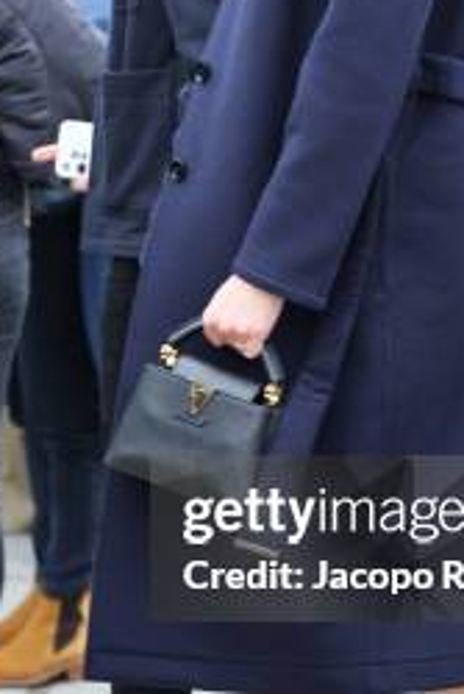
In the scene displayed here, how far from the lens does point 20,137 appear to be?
4.85 m

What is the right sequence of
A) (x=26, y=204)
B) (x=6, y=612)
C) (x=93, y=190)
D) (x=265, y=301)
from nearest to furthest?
(x=265, y=301), (x=93, y=190), (x=26, y=204), (x=6, y=612)

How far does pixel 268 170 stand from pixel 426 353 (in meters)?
0.31

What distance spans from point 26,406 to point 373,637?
2407mm

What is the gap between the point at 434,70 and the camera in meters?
3.47

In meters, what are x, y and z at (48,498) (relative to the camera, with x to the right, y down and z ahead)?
(-0.38, 0.31, 5.69)

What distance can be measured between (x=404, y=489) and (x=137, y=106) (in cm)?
81

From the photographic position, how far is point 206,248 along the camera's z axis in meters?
3.51

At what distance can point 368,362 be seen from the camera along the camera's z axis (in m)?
3.46

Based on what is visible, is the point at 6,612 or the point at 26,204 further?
the point at 6,612

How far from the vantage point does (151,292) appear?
11.7 ft

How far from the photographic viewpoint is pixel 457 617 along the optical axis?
3.58 metres

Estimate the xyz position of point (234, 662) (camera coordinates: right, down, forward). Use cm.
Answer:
(0, 41, 354)

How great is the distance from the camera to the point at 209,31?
3824mm

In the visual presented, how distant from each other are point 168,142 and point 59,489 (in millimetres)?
1781

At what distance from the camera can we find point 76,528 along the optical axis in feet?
18.7

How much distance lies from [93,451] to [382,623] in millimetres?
2271

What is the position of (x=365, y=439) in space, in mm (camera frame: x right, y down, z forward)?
(169, 118, 3478)

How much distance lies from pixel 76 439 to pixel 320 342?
2.32 meters

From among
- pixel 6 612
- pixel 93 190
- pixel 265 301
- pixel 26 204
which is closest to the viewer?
pixel 265 301

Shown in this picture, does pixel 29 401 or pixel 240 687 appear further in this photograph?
pixel 29 401

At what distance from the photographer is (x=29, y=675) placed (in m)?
5.59

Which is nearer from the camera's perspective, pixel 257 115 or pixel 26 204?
pixel 257 115
